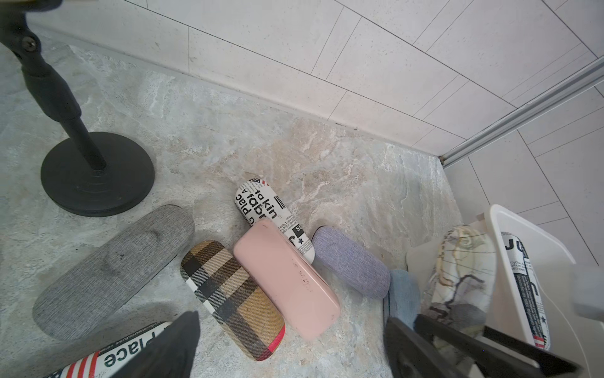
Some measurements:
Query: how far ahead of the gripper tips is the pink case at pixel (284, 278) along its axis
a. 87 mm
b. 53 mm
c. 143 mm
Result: c
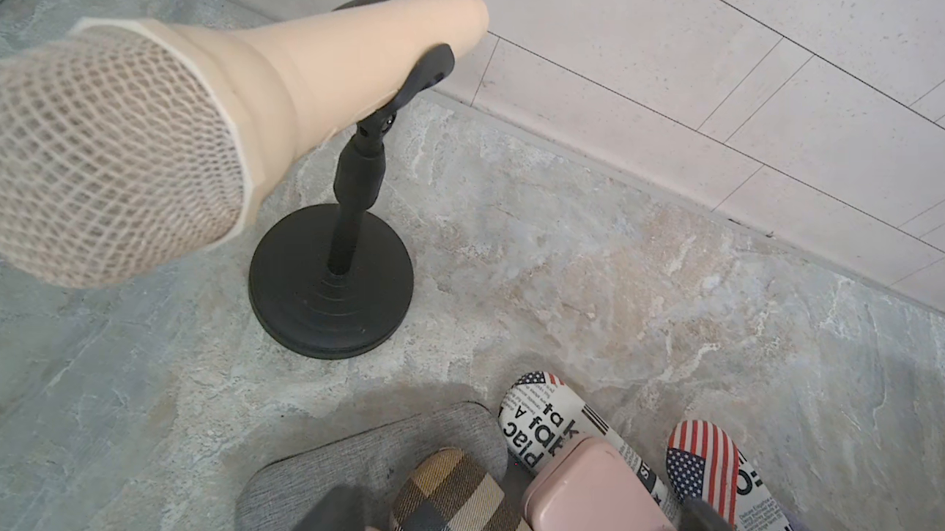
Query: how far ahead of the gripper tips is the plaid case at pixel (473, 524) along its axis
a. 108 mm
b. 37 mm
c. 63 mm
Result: a
